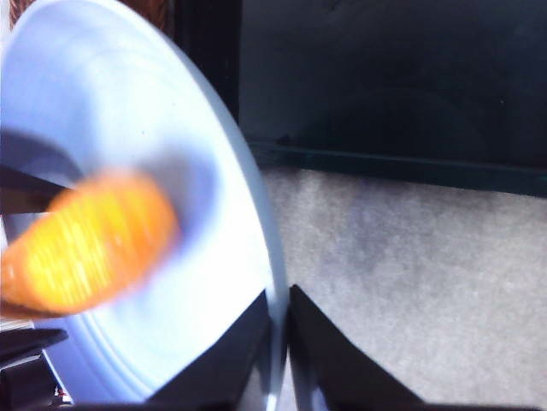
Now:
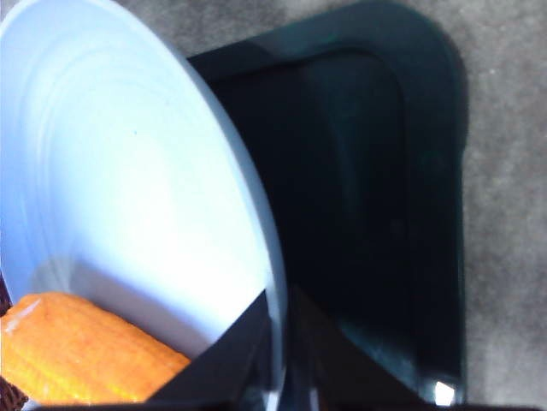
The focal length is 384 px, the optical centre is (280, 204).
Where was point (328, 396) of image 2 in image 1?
on the gripper
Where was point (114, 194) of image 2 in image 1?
out of view
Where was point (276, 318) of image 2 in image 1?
moved
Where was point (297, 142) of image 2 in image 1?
out of view
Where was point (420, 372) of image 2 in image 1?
out of view
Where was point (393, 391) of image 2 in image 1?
on the gripper
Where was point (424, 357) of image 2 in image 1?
out of view
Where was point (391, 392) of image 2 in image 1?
on the gripper
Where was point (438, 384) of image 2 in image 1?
out of view
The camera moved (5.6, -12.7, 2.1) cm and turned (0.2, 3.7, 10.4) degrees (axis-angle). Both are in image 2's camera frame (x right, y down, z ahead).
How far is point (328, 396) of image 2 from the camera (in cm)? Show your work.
Match in image 1: it moves with the camera, so can't triangulate
Depth by eye ≈ 6.7 cm
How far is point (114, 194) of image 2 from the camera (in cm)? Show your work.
Match in image 1: out of view, so can't triangulate
Depth by eye ≈ 17.9 cm
